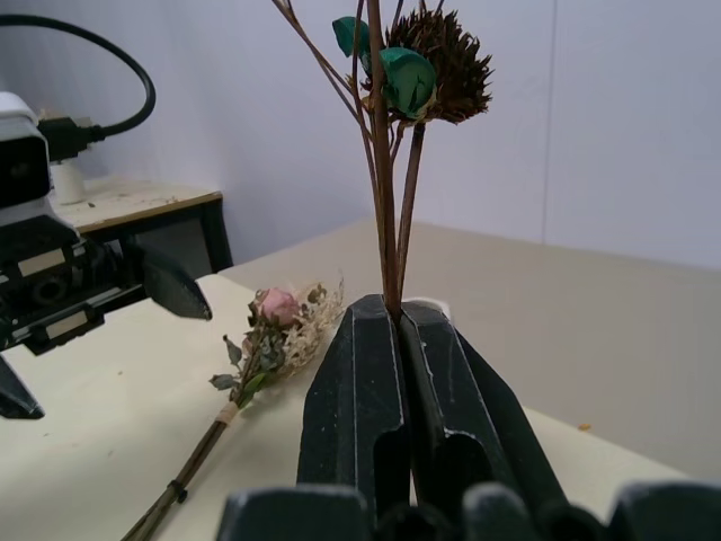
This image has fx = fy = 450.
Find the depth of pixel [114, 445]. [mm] Roughly 383 mm.
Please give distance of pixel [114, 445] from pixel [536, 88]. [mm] Roughly 715 mm.
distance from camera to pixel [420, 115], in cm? Roughly 9.3 cm.
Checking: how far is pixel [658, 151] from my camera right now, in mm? Roughly 594 mm.
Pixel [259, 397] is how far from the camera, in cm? Roughly 42.9 cm.
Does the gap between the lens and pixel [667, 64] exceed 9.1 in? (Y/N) Y.
